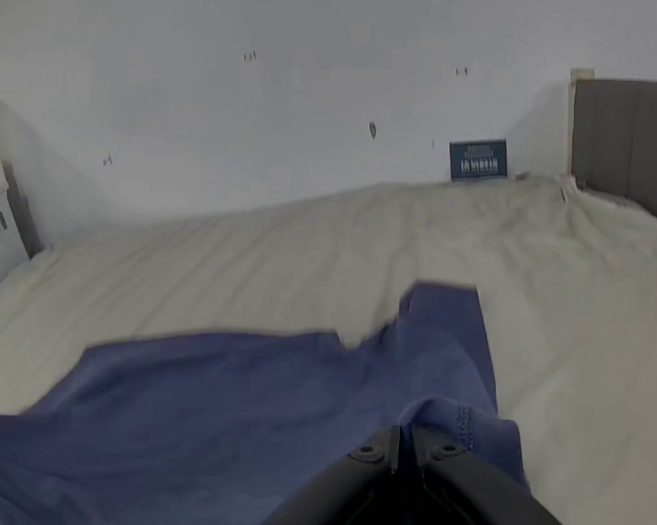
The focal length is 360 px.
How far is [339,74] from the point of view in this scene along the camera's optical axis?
95.9 cm

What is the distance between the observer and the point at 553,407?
0.876 feet

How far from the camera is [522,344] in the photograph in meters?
0.348

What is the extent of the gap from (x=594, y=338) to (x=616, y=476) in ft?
0.563

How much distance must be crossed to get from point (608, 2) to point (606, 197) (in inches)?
28.27

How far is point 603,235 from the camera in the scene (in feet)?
1.628

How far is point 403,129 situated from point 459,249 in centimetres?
56.2

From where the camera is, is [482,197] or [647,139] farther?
[482,197]

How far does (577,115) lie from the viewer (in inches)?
29.85

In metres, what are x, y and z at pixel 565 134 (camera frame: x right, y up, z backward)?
(0.713, 0.412, -0.898)

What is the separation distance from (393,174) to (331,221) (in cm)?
34.6

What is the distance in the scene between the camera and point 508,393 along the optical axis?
299 millimetres

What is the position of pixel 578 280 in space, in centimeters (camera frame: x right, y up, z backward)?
(34.5, -2.4, -41.4)

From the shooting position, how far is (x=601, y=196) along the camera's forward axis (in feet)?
2.051

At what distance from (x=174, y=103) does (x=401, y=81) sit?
728mm

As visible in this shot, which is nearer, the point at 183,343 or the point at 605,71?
the point at 183,343

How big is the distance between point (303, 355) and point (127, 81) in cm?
119.1

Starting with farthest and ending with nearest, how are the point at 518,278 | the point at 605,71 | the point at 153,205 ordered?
the point at 153,205 > the point at 605,71 > the point at 518,278

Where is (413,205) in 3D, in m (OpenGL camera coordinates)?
(0.197, 0.136, -0.825)

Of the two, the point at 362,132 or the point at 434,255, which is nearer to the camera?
the point at 434,255

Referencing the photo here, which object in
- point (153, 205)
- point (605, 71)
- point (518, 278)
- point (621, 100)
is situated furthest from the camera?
point (153, 205)

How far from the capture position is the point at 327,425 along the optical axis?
1.021ft

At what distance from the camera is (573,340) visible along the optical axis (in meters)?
0.326
